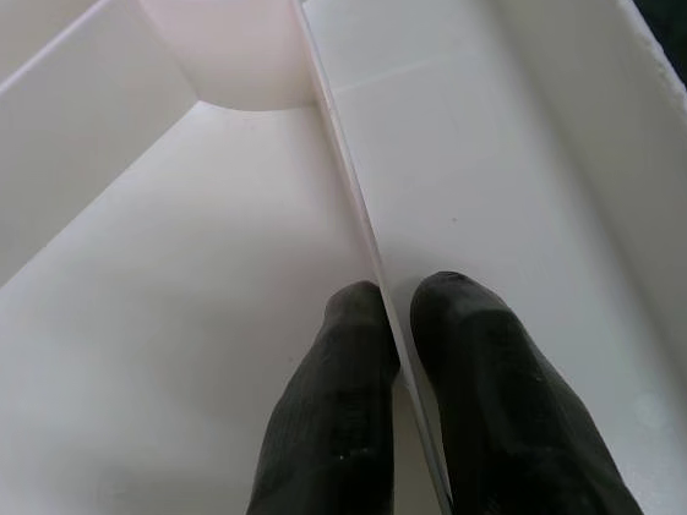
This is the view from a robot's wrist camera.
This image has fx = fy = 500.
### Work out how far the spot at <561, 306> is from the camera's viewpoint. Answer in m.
That's 0.096 metres.

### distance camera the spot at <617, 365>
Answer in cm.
9.1 centimetres.

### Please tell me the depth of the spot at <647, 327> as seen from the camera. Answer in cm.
Around 9.3 centimetres.

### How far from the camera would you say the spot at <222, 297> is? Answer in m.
Roughly 0.107 metres from the viewpoint.

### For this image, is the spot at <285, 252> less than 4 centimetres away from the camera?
No

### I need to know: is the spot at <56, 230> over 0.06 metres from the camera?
Yes

